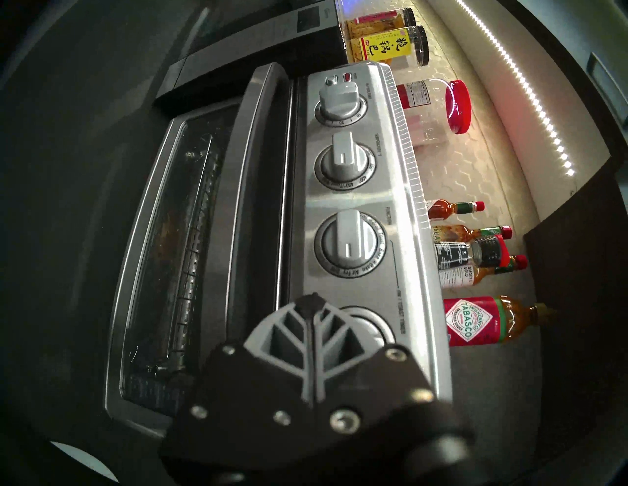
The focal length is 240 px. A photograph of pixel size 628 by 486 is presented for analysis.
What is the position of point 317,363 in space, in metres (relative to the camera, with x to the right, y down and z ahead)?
(0.002, 0.040, 0.072)

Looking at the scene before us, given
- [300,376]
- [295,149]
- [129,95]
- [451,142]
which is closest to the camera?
[300,376]

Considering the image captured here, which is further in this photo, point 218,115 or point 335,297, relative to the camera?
point 218,115

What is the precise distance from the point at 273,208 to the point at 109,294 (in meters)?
0.24

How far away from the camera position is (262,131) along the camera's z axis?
181mm

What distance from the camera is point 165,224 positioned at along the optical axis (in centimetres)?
26.4

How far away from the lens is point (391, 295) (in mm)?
148

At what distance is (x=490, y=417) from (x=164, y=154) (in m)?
0.70

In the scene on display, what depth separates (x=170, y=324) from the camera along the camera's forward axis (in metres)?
0.22

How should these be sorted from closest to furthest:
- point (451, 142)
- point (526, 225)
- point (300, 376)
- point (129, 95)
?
1. point (300, 376)
2. point (129, 95)
3. point (526, 225)
4. point (451, 142)

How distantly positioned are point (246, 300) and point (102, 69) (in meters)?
0.39

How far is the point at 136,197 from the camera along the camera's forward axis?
0.31m

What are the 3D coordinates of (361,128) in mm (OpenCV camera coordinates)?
(43, -92, 197)

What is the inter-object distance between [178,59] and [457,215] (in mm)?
645

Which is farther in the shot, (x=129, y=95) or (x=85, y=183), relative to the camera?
(x=129, y=95)

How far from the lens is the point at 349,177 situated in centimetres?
17.8

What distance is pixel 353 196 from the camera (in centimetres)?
17.7

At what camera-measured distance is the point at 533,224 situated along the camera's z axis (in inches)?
17.17

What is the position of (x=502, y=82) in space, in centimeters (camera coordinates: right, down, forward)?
(44.9, -36.3, 45.2)

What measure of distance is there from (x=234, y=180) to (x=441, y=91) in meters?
0.54

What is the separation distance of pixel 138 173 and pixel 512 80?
73.0 cm

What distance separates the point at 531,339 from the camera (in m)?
0.38

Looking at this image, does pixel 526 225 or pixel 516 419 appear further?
pixel 526 225
